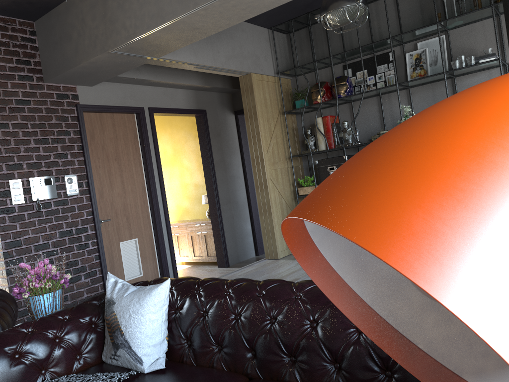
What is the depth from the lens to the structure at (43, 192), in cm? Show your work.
Opposite edges: (36, 177), (40, 210)
Actual size across the view ≈ 37.0 cm
Size in pixels = √((40 - 36)² + (210 - 177)²) = 33 px
Focal length ≈ 440 px
Depth = focal length × actual size / size in pixels = 440 × 37.0 / 33 = 493.3 cm
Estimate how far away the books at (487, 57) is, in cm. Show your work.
Opposite edges: (475, 60), (497, 55)
Actual size across the view ≈ 25.6 cm
Size in pixels = √((497 - 475)² + (60 - 55)²) = 23 px
Depth = focal length × actual size / size in pixels = 440 × 25.6 / 23 = 489.7 cm
